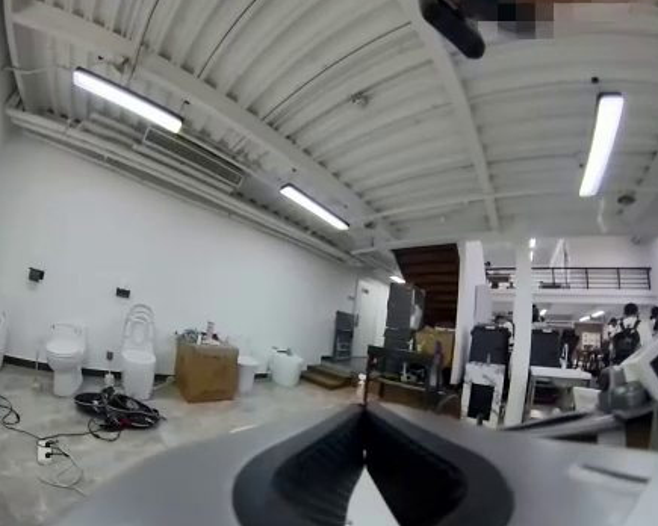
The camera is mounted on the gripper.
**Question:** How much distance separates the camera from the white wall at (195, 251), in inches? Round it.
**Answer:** 120 in

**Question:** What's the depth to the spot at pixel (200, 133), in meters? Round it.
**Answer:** 2.28 m

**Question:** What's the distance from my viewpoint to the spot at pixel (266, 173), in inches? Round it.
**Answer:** 114 in

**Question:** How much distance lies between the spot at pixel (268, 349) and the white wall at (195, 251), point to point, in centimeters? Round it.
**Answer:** 193 cm

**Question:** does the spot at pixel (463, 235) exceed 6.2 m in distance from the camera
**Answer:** No

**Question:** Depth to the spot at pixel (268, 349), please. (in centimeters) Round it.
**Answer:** 368 cm

